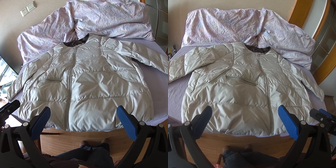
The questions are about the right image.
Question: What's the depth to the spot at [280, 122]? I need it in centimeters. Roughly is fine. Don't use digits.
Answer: twenty-three centimetres

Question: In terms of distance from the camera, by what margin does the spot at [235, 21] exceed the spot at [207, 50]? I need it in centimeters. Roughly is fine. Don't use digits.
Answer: seven centimetres

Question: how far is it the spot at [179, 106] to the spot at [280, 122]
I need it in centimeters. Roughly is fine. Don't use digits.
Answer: thirty-six centimetres

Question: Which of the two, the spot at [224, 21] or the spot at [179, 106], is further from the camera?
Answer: the spot at [224, 21]

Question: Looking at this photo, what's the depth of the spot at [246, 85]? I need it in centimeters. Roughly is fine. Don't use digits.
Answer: twenty-eight centimetres

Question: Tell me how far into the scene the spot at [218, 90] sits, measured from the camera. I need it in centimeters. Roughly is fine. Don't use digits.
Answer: twenty-two centimetres

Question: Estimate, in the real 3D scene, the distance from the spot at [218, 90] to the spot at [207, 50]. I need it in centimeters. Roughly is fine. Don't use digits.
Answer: twenty-five centimetres

